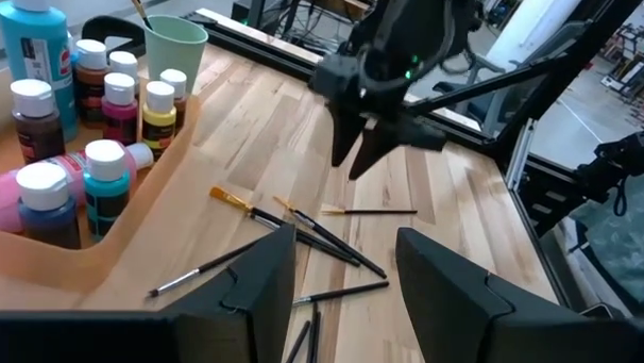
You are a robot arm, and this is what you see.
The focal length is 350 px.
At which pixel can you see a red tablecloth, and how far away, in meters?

not visible

What's the camera's distance to the spot at pixel (271, 254)? Use meters. Just the number.

0.083

How far do you reckon the cup at (168, 49) is from the spot at pixel (188, 144)? Use meters. Just the number.

0.127

